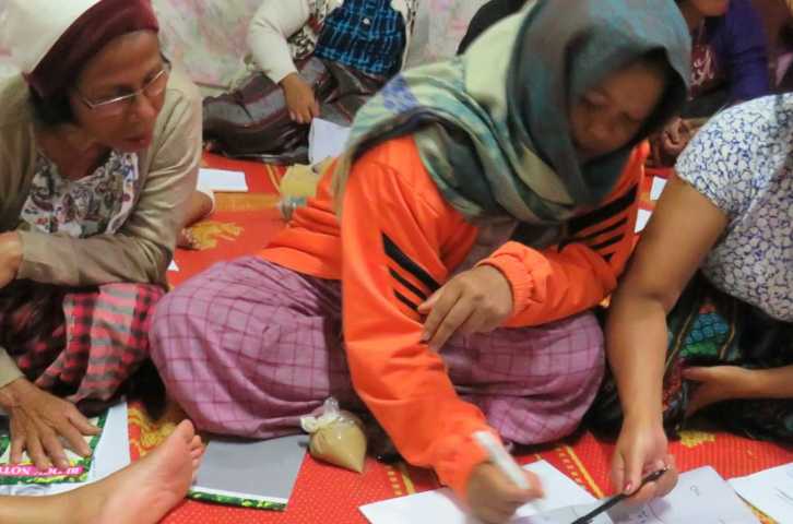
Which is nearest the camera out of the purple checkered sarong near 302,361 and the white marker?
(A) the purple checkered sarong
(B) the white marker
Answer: B
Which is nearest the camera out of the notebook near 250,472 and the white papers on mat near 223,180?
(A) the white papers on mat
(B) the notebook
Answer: B
